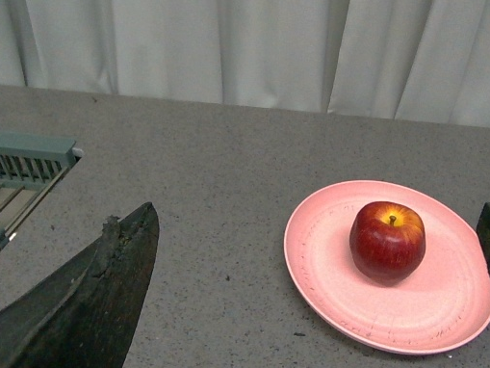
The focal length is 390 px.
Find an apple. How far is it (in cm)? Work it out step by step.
Location: (387, 234)
Edges: (387, 201), (387, 282)
Size in pixels = 282 - 201 = 81 px
Real size ≈ 8.1 cm
Depth = focal length · real size / size in pixels = 390 · 8.1 / 81 = 39.0 cm
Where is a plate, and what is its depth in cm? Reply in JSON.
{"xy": [440, 307], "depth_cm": 38.6}
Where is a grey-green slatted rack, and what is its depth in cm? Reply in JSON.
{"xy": [16, 168], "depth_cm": 62.1}
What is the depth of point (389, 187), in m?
0.507
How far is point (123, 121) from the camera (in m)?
0.678
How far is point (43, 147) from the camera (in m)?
0.597
